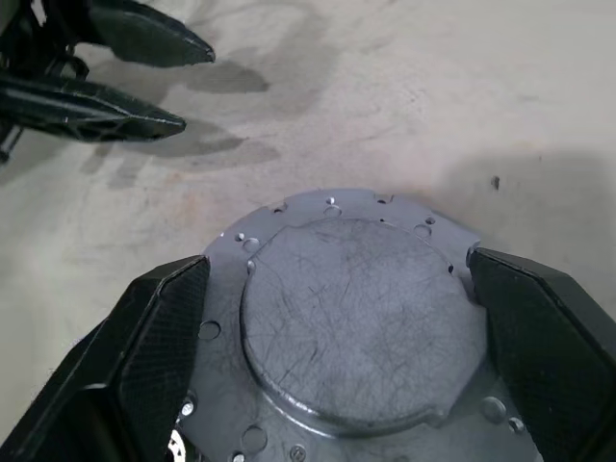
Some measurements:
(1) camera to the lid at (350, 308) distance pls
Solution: About 9.2 centimeters
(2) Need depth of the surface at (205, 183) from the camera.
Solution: About 17.7 centimeters
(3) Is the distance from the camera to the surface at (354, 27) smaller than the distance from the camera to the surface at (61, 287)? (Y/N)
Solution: N
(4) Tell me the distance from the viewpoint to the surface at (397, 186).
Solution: About 15.6 centimeters
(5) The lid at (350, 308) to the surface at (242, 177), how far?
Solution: About 10.2 centimeters
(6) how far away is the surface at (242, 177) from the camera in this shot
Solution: About 17.5 centimeters
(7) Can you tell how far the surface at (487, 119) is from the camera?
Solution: About 16.1 centimeters
